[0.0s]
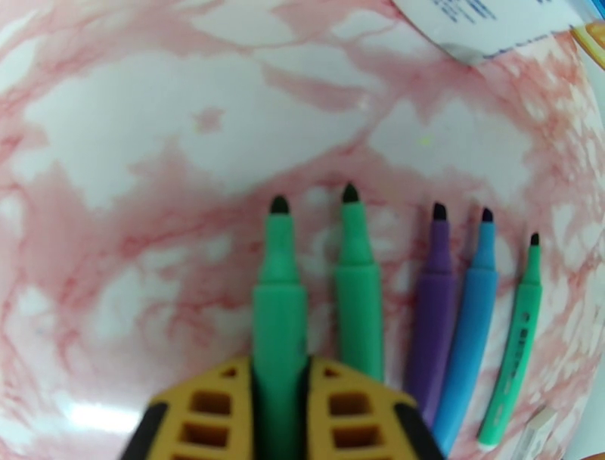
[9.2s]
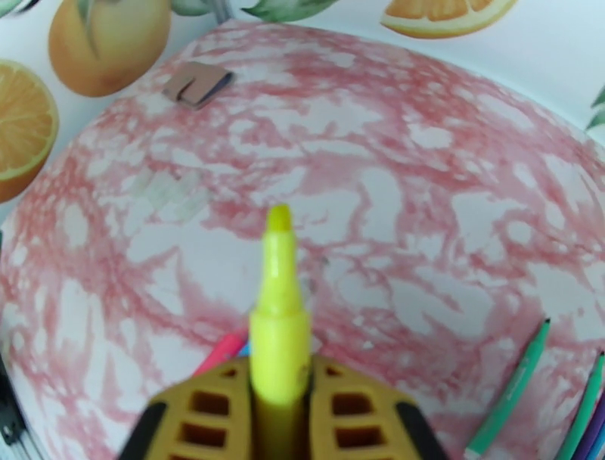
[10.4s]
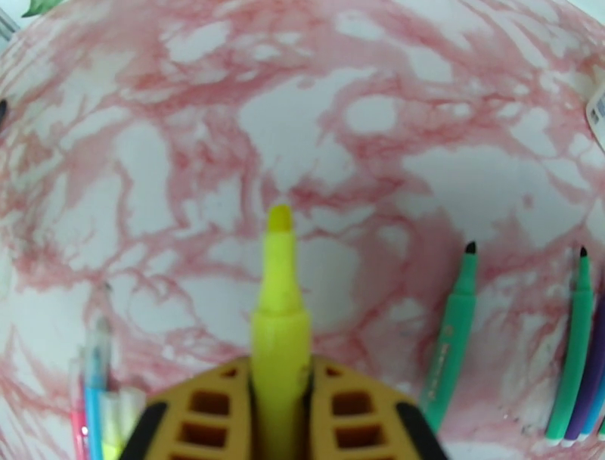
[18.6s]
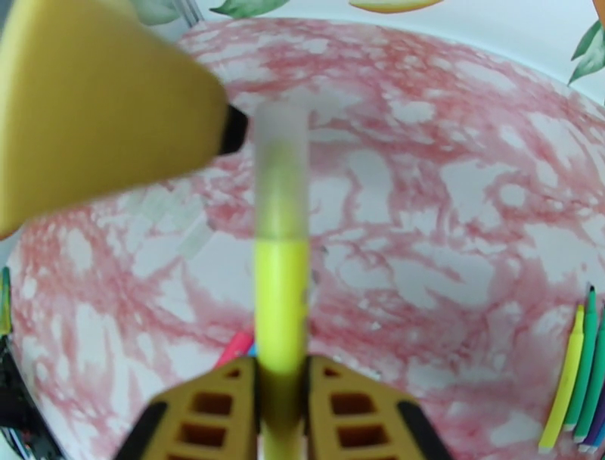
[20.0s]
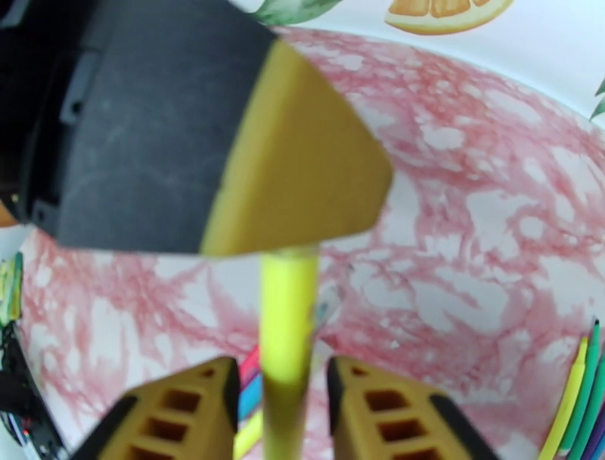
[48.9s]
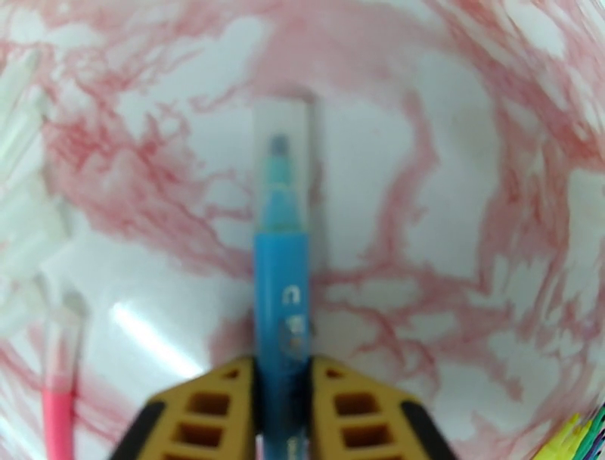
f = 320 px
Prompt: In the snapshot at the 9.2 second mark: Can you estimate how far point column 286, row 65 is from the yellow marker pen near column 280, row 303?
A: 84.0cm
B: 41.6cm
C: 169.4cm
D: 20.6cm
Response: B

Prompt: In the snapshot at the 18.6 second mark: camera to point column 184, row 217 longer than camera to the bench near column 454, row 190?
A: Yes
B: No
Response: A

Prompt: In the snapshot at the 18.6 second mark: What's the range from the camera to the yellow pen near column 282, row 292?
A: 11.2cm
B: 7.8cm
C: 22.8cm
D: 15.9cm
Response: B

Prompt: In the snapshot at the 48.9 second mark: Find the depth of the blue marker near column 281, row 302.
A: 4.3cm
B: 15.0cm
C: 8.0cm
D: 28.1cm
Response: C

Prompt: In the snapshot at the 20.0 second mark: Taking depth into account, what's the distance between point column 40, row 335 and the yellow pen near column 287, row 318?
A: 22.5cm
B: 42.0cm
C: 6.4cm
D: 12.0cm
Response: B

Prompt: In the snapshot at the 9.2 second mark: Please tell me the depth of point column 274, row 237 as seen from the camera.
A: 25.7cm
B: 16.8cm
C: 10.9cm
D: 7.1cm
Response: D

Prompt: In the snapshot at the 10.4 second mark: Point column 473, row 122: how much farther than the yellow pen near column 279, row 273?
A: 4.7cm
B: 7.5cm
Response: B

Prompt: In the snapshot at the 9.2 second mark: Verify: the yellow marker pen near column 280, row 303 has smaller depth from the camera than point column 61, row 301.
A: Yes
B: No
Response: A

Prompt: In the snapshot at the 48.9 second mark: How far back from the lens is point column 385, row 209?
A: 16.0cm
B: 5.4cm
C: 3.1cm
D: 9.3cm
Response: D

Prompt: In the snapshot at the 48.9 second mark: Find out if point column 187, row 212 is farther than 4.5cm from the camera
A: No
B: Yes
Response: B

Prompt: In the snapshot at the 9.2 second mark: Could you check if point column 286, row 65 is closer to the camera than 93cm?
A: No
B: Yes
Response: B

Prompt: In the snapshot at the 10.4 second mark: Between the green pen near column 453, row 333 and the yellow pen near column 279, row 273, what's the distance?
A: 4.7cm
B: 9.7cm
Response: B

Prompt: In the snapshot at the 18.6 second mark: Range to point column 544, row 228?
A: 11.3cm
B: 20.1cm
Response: B

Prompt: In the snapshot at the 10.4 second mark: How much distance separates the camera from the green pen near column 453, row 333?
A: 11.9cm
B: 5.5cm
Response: A

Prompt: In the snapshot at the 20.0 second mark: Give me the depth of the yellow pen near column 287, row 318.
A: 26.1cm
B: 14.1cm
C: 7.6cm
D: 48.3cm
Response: C

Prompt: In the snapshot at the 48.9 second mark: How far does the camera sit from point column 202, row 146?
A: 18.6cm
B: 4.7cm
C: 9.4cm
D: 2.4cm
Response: C

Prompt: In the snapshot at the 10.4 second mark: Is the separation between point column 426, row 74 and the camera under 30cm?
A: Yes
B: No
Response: A

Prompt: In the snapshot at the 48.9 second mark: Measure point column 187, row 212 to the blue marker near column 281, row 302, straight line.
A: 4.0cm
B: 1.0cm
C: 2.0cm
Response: A

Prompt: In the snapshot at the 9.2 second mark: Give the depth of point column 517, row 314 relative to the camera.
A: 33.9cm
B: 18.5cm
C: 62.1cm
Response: B

